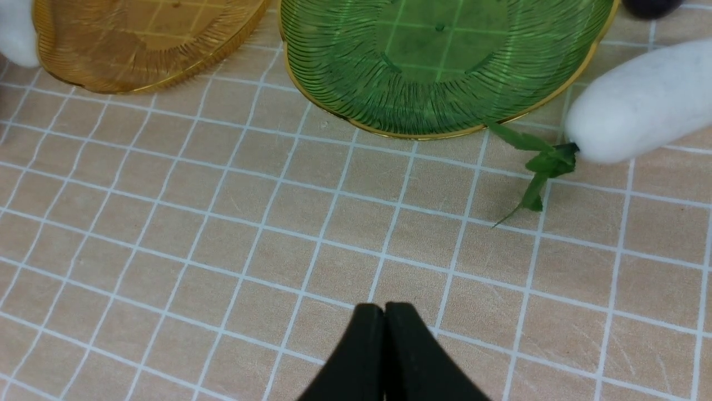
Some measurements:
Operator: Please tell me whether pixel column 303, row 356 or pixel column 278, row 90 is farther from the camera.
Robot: pixel column 278, row 90
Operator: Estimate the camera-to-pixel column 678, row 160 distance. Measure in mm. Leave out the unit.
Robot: 331
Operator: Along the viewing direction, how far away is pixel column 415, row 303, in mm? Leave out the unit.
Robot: 331
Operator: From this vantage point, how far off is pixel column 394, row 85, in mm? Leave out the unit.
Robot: 399
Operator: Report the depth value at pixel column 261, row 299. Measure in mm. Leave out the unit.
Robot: 356
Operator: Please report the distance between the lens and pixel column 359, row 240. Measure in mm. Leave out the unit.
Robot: 356
